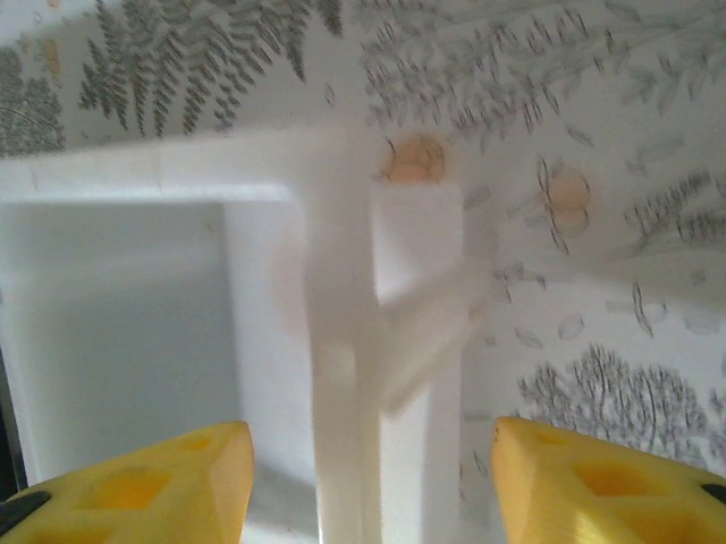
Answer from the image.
Between the spot at column 687, row 260 and the spot at column 30, row 481, what's closest to the camera?
[A] the spot at column 30, row 481
[B] the spot at column 687, row 260
B
Between the spot at column 428, row 496 and the spot at column 661, row 150, what's closest to the camera?
[A] the spot at column 428, row 496
[B] the spot at column 661, row 150
B
Between the spot at column 104, row 145 and the spot at column 542, row 496, what's closest to the camera?
[A] the spot at column 104, row 145
[B] the spot at column 542, row 496
B
How far away does the spot at column 339, row 477 sit from the point where this was shot?
[A] 2 inches
[B] 3 inches
B
Give the 3D distance separating the spot at column 339, row 477 and the spot at column 661, row 150.
[A] 4 inches
[B] 8 inches
[C] 17 inches
A
The spot at column 428, row 496 from the spot at column 687, row 260, distance?
[A] 9 inches
[B] 1 inch
[C] 2 inches
[D] 4 inches
D
